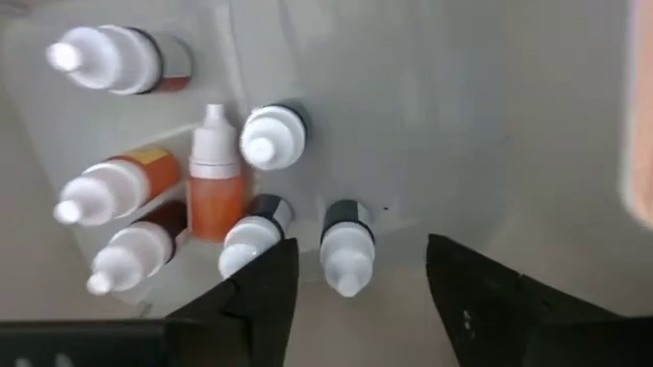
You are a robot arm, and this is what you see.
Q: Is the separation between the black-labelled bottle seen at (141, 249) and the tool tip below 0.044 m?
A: no
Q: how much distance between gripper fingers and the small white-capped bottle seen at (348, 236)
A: 0.6 cm
